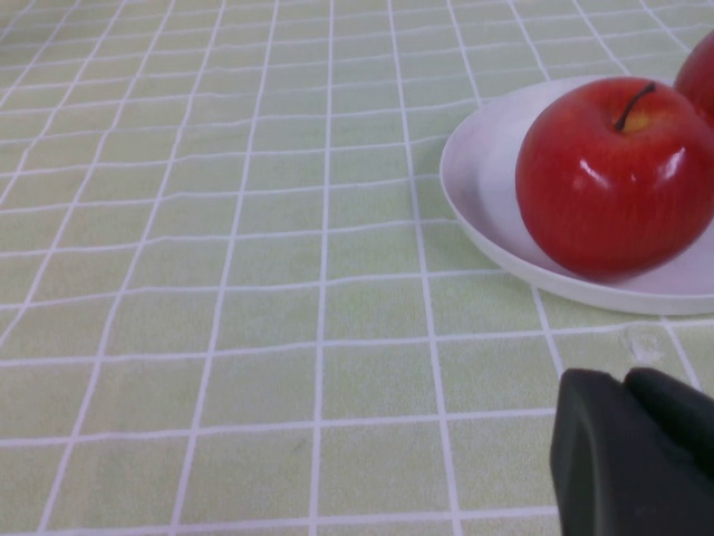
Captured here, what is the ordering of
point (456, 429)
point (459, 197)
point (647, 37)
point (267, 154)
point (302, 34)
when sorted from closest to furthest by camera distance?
point (456, 429) < point (459, 197) < point (267, 154) < point (647, 37) < point (302, 34)

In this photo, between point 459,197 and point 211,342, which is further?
point 459,197

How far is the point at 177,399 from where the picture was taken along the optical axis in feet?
0.909

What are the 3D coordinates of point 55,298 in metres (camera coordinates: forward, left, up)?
(0.328, 0.143, -0.007)

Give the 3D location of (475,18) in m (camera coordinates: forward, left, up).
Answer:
(0.532, -0.096, 0.207)

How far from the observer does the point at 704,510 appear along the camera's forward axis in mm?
68

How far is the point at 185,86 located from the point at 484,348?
1.034 feet

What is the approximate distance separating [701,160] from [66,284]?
28.5 centimetres

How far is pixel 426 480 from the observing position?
0.241 metres

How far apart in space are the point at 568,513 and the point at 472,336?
0.185 m

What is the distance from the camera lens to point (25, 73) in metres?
0.522

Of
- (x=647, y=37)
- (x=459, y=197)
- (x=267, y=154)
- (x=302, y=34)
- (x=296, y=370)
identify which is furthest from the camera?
(x=302, y=34)

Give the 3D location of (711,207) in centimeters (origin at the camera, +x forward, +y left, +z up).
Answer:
(25.6, -13.4, 2.8)

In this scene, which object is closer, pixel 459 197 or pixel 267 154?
pixel 459 197

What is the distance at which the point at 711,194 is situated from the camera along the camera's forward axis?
0.252m

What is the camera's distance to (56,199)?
39.1cm

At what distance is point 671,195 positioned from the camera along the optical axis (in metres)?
0.249

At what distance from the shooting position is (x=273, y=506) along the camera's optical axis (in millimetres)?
238

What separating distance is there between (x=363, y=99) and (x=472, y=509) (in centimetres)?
29.8

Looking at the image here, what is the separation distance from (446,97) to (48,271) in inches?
10.36

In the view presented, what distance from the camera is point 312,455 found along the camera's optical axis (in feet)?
0.828

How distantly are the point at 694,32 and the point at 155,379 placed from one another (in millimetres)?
438

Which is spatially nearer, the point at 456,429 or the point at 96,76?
the point at 456,429
